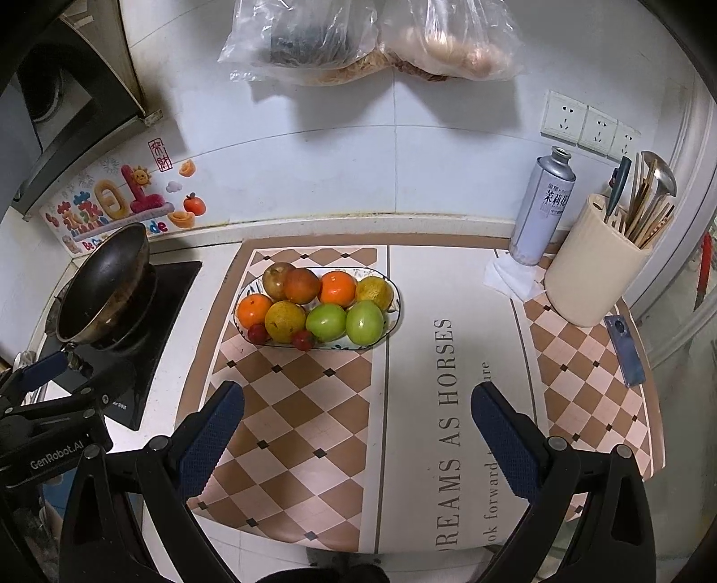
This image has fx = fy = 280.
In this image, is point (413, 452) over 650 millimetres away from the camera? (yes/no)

no

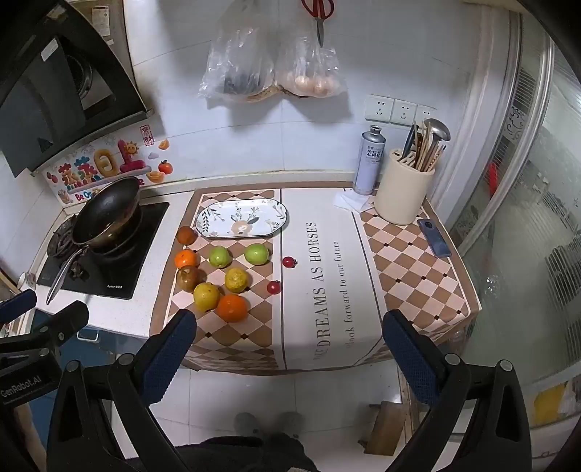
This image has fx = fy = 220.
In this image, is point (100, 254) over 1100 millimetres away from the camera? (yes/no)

no

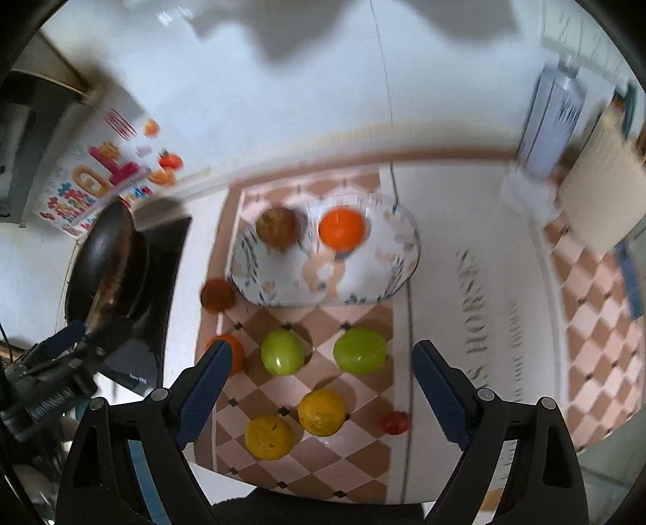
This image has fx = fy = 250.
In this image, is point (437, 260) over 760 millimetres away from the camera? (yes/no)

no

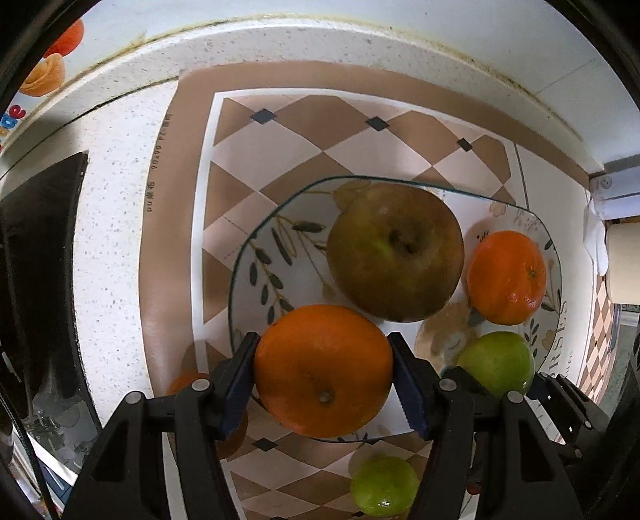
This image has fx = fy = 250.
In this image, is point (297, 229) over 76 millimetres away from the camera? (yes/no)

yes

